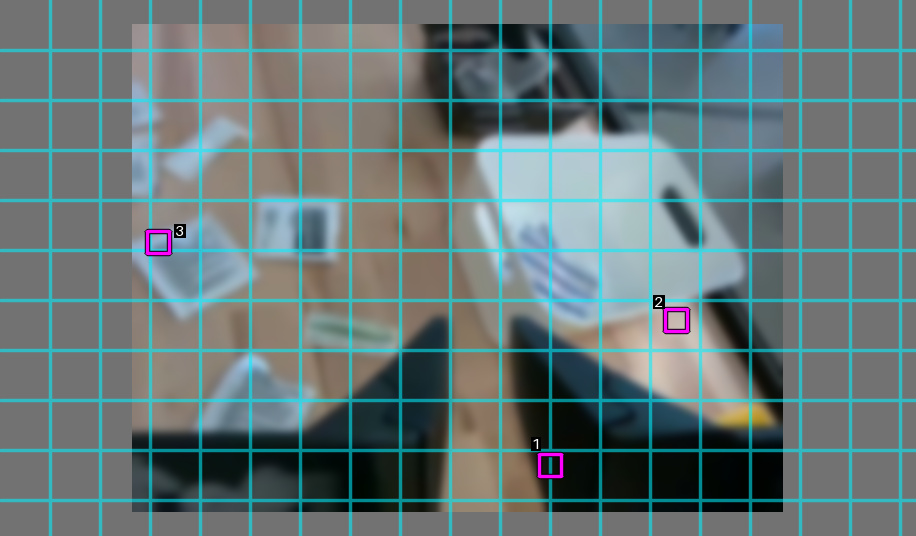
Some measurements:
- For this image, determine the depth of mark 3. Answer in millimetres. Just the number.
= 263
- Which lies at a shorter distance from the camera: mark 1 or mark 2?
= mark 1
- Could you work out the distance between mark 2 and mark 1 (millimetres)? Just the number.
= 365
